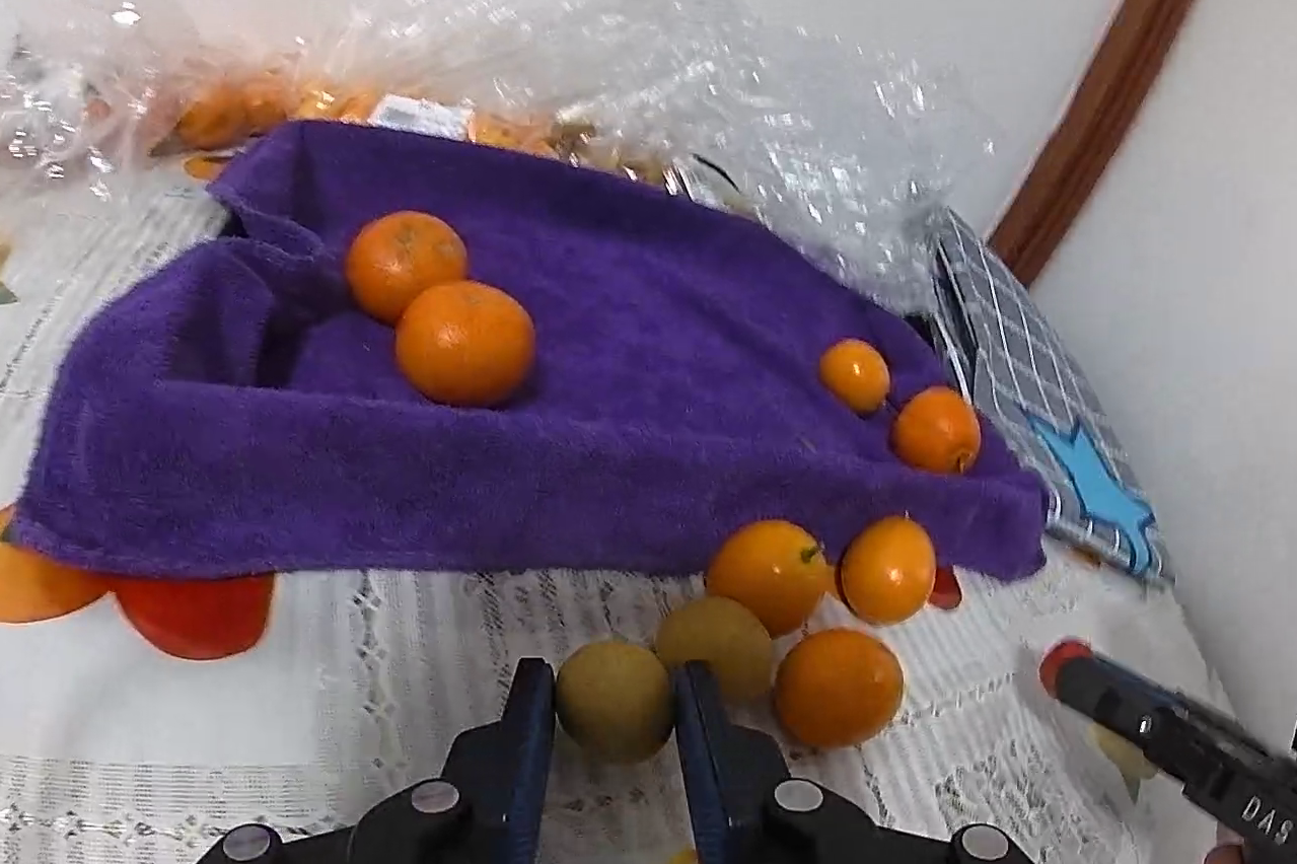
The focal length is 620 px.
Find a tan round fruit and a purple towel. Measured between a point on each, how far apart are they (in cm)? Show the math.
Tan round fruit: at (616, 701), depth ≈ 10.9 cm
Purple towel: at (583, 425), depth ≈ 14.1 cm
Difference in the image plane ≈ 5.5 cm
Depth difference = 14.1 − 10.9 = 3.2 cm
Straight-line distance = √(difference in the image plane² + depth difference²) = √(5.5² + 3.2²) = 6.4 cm
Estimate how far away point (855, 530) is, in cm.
19.3
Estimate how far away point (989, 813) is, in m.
0.155
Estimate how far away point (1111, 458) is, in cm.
39.1
